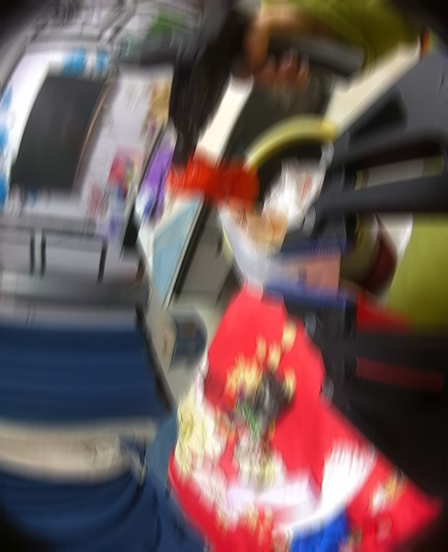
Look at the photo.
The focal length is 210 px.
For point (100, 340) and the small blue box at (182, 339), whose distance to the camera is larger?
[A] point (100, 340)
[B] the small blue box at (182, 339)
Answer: [A]
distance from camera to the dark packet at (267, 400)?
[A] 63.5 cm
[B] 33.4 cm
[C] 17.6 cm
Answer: [C]
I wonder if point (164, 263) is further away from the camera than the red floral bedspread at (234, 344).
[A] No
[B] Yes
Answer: [B]
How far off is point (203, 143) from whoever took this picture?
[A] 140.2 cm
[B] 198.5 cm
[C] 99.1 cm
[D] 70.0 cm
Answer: [D]
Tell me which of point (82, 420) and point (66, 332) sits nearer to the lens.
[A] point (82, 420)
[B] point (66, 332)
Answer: [A]
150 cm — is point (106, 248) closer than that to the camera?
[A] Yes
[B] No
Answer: [B]
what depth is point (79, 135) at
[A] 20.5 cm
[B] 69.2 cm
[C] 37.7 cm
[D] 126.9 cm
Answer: [D]
